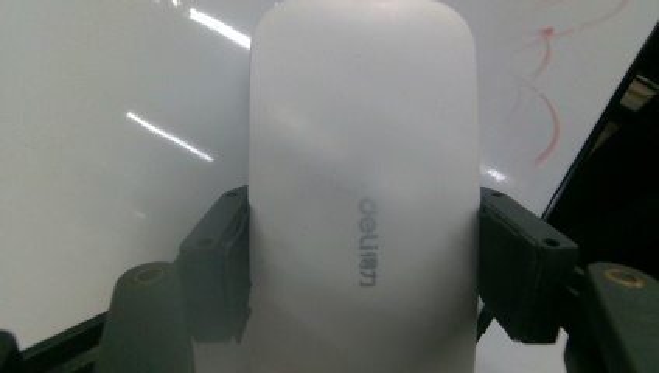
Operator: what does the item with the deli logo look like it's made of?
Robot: it looks like smooth plastic.
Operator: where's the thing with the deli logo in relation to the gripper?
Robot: between its two fingers
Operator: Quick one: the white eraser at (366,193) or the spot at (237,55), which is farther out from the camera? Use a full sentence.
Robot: Depth comparison of the spot at (237,55) and the white eraser at (366,193): the farther is the spot at (237,55).
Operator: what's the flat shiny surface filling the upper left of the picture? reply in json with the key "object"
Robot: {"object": "whiteboard"}
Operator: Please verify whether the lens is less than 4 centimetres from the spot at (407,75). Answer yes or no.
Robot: No.
